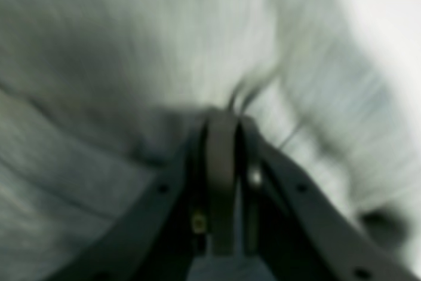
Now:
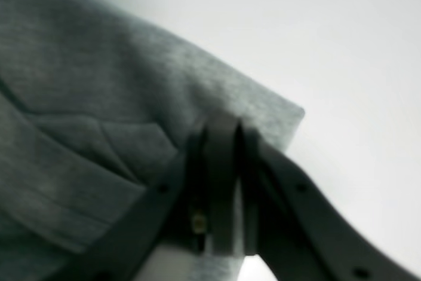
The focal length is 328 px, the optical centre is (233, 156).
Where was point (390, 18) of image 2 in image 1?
out of view
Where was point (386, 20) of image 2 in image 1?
out of view
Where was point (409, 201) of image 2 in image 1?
out of view
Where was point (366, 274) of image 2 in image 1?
on the gripper
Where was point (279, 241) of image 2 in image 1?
on the gripper
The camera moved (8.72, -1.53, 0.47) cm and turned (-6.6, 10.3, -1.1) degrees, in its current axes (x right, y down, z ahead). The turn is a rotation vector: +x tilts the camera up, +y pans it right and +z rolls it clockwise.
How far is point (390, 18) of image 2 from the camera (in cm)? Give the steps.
Match in image 1: out of view, so can't triangulate
Depth by eye ≈ 19.3 cm
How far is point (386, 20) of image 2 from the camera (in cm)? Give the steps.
Match in image 1: out of view, so can't triangulate
Depth by eye ≈ 19.2 cm
